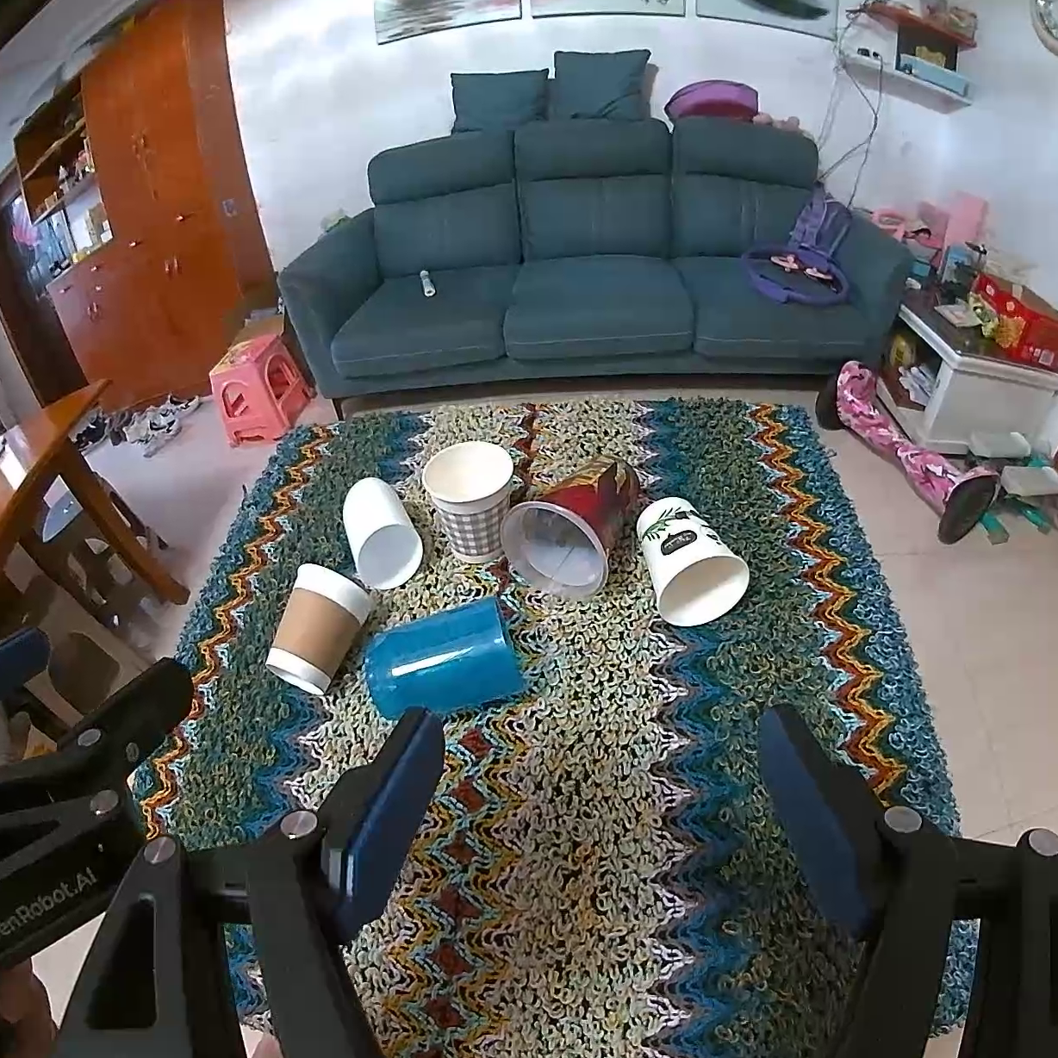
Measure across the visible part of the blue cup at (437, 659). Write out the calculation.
Real size ~ 6.4 cm
Edge pixels: (425, 618), (454, 711)
Size in the image = sqrt((454 - 425)**2 + (711 - 618)**2) = 97 px
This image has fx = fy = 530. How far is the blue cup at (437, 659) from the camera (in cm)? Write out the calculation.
Distance from the camera = focal length * real size / size in the image = 530 * 6.4 / 97 = 35.0 cm
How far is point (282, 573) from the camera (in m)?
0.443
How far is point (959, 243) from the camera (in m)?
1.528
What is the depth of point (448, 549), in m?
0.456
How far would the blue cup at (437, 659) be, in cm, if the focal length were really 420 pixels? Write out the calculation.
Distance from the camera = focal length * real size / size in the image = 420 * 6.4 / 97 = 27.7 cm
